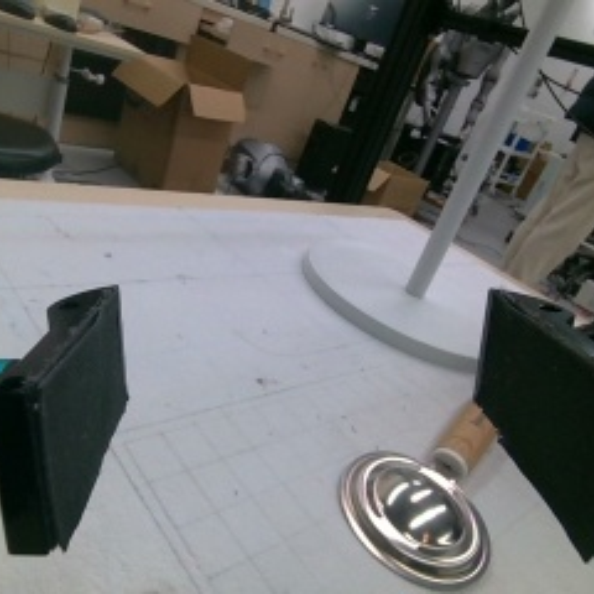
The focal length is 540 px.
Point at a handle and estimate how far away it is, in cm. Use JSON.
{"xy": [471, 436], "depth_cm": 30.2}
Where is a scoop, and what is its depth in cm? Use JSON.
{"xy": [412, 516], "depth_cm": 25.2}
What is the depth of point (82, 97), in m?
2.502
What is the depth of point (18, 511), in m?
0.066
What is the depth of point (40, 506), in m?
0.066
